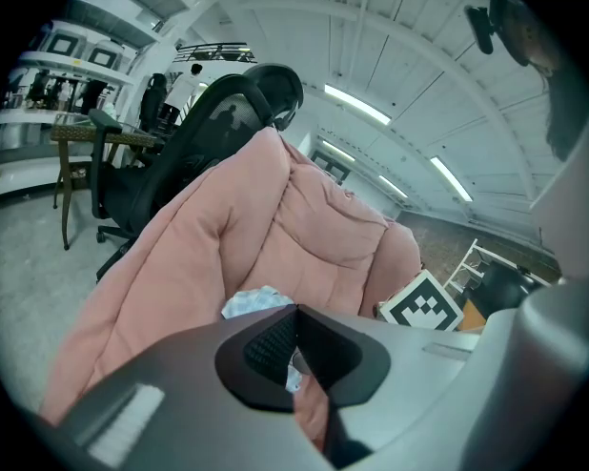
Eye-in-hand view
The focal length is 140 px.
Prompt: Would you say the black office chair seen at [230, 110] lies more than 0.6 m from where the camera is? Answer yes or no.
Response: no

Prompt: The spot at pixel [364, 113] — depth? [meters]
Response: 2.33 m

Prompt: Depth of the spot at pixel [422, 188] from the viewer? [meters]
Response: 3.32 m

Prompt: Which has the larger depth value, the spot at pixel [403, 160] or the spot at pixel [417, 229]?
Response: the spot at pixel [417, 229]

